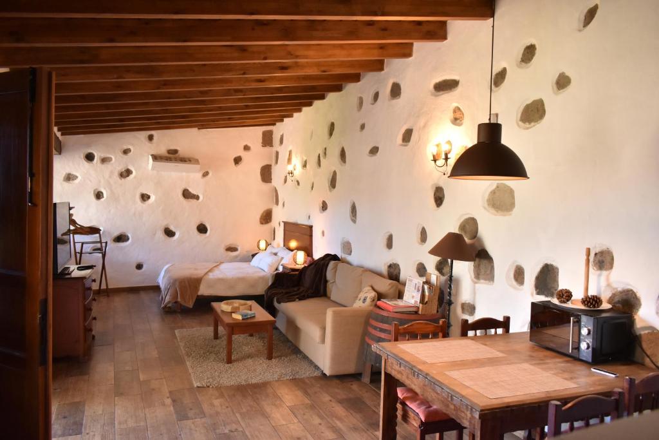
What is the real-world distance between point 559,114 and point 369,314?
221 centimetres

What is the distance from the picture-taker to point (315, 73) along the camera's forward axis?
4.88 metres

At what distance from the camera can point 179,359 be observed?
4.82m

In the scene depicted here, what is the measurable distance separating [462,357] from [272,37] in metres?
2.52

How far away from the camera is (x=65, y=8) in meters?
2.82

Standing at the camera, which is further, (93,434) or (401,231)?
(401,231)

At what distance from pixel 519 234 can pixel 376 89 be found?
2.53 meters

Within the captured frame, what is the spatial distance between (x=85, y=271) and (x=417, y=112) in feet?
11.3

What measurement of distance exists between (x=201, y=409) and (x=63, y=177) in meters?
5.45

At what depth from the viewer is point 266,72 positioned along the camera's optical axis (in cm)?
475

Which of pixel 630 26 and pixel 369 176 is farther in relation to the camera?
pixel 369 176

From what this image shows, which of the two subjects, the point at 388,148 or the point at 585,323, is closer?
the point at 585,323

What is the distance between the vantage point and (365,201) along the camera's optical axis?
214 inches

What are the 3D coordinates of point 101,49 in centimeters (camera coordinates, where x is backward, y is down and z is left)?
(-387, -128, 172)

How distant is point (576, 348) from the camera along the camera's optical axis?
2447mm

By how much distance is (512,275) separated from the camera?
3367 mm

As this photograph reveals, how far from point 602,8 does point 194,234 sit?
22.9ft

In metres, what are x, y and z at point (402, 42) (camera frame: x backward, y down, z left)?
(-4.49, -1.55, -0.64)

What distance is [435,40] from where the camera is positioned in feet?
13.3

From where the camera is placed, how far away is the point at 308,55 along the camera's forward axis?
14.2 ft

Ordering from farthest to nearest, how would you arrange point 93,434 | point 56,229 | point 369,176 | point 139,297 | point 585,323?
point 139,297, point 369,176, point 56,229, point 93,434, point 585,323

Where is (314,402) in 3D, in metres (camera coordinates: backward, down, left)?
(-3.83, 1.36, 0.11)

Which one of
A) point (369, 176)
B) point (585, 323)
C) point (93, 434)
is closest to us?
point (585, 323)
